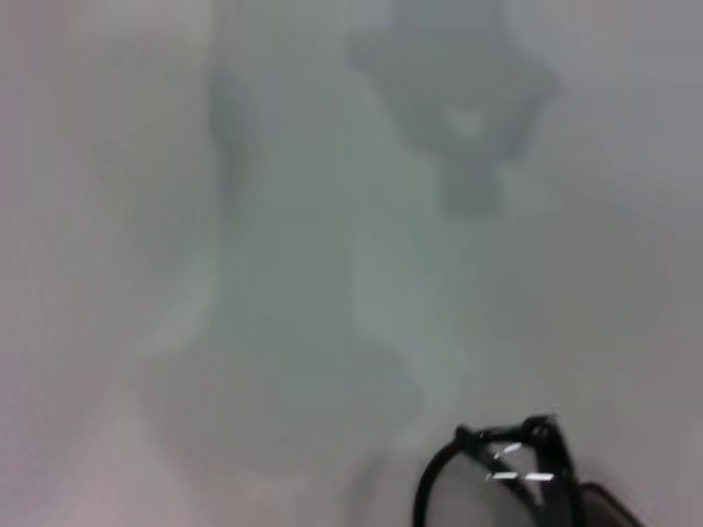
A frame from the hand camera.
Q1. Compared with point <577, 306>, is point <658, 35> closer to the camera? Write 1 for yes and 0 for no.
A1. 0

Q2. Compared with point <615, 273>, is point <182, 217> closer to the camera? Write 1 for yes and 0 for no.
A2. 1

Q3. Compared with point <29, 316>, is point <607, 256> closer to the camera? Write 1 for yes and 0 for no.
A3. 0

